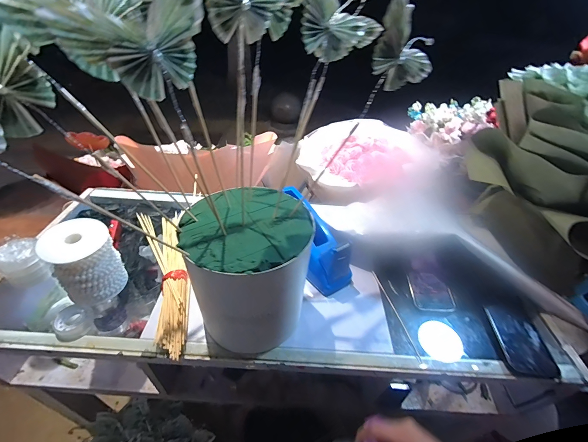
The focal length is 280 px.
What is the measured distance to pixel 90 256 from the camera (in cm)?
41.5

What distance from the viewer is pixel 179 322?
1.412 ft

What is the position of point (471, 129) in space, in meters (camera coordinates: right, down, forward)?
(0.809, -0.415, 1.272)

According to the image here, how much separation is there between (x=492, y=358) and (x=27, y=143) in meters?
1.594

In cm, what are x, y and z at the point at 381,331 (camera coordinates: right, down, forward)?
(14.5, 18.3, 46.3)

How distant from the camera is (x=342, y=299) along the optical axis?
0.508m

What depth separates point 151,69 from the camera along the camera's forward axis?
210mm

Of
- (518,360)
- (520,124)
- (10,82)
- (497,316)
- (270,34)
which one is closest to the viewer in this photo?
(10,82)

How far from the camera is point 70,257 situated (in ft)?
1.317

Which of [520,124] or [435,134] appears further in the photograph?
[435,134]

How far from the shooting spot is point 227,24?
0.247m

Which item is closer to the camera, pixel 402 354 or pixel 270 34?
pixel 270 34

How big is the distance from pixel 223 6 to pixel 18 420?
4.638 feet

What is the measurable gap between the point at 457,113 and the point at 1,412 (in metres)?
2.162

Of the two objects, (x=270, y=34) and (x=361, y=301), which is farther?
(x=361, y=301)

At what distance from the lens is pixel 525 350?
0.443 m

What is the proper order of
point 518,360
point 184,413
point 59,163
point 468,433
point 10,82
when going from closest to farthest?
point 10,82, point 518,360, point 184,413, point 468,433, point 59,163

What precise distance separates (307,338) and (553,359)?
0.389m

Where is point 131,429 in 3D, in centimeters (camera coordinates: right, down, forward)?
(-37.4, 48.0, 64.4)

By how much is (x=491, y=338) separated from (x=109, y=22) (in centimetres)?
62.2

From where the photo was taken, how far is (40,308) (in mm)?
581

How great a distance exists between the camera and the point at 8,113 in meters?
0.217

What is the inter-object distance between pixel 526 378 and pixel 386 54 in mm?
502
